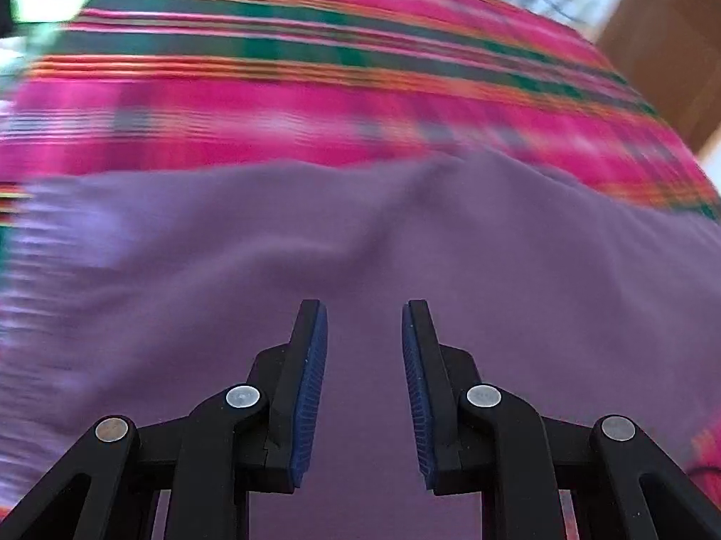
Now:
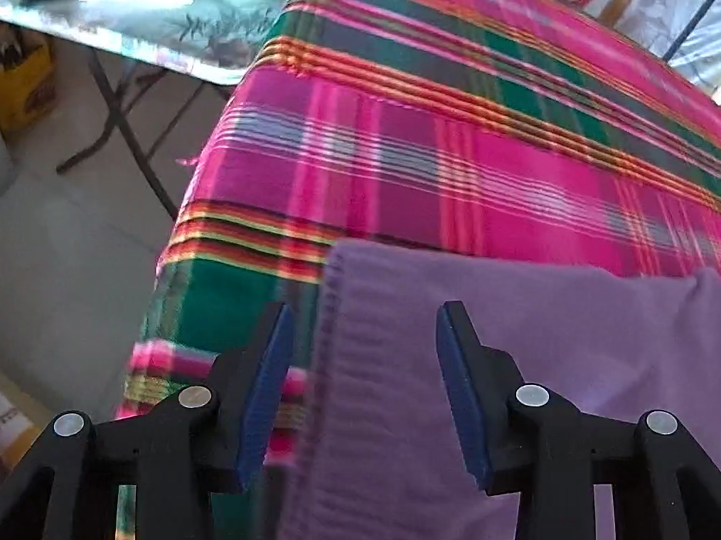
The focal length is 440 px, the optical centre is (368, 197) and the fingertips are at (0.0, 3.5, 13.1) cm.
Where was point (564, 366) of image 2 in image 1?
[236, 253]
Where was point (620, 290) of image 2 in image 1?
[326, 178]
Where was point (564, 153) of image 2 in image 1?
[308, 84]
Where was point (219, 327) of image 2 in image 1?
out of view
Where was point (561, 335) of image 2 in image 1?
[233, 225]
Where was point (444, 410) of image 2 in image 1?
[89, 297]
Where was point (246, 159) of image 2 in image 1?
[4, 151]
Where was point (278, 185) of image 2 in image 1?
[27, 163]
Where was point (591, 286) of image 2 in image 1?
[283, 178]
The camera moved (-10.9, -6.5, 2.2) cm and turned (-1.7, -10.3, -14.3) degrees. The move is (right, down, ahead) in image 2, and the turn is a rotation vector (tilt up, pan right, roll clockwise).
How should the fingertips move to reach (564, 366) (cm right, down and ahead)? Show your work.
In image 1: (236, 253)
Lens distortion: too large to triangulate
Estimated depth ~ 16.5 cm
Right of the camera ~ 8.4 cm
Down from the camera ~ 7.3 cm
From the fingertips = (right, down, depth) - fingertips = (8.4, 7.3, 16.5) - (0.0, 3.5, 13.1) = (8.4, 3.8, 3.4) cm
Would the fingertips close on that exact spot? no
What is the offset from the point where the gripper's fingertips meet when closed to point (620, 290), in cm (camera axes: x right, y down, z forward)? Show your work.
In image 1: (326, 178)
Lens distortion: too large to triangulate
Estimated depth ~ 19.6 cm
Right of the camera ~ 13.0 cm
Down from the camera ~ 4.8 cm
From the fingertips = (right, down, depth) - fingertips = (13.0, 4.8, 19.6) - (0.0, 3.5, 13.1) = (13.0, 1.3, 6.5) cm
Would the fingertips close on that exact spot? no
